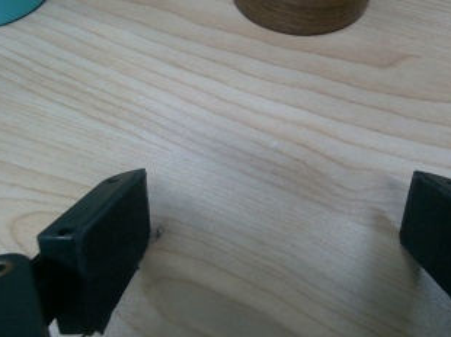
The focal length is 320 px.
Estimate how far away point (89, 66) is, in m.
0.136
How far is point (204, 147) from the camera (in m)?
0.116
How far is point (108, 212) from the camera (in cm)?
6.8
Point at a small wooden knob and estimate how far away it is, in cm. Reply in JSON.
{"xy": [297, 18], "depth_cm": 13.6}
